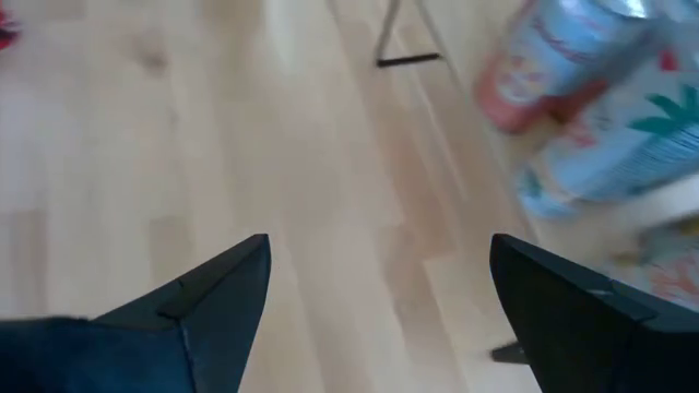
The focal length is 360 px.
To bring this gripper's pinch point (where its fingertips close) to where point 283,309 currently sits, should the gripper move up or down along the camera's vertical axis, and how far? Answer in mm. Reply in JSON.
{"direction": "down", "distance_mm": 98}

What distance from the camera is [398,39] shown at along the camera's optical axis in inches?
20.87

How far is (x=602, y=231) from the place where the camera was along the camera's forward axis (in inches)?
11.31

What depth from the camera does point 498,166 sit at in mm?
303

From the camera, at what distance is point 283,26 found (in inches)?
20.04

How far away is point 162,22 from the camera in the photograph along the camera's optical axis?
484 millimetres

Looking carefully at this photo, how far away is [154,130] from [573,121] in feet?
1.396

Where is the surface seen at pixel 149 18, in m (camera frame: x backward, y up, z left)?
(-0.483, 0.245, 0.273)

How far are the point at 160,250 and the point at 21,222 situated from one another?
14.4cm

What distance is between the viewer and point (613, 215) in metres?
0.295

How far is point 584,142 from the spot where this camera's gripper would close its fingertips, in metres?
0.178

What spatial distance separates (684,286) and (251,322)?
23.1 cm

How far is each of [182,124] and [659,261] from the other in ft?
1.514

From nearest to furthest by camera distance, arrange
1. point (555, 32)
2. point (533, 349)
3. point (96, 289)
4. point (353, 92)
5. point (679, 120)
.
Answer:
1. point (533, 349)
2. point (679, 120)
3. point (555, 32)
4. point (96, 289)
5. point (353, 92)

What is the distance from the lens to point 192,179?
40.7 cm

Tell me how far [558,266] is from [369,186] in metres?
0.353

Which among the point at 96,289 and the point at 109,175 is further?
the point at 109,175

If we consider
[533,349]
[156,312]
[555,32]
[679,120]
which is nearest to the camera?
[156,312]

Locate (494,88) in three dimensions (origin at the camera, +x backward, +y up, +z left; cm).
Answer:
(-28.6, 8.7, -11.7)

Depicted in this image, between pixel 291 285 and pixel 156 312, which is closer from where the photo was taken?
pixel 156 312

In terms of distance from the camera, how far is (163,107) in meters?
0.436

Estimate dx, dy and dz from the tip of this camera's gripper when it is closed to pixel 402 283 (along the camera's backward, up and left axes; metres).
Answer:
(-0.287, -0.077, -0.049)

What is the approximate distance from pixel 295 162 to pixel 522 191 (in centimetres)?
25.6

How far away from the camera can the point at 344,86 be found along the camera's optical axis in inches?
19.09

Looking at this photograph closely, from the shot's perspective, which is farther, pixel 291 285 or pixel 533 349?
pixel 291 285

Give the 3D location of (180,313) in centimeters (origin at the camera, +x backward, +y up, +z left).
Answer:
(-6.1, -2.0, 2.9)

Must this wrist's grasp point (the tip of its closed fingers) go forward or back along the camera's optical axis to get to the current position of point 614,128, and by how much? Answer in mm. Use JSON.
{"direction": "forward", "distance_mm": 86}
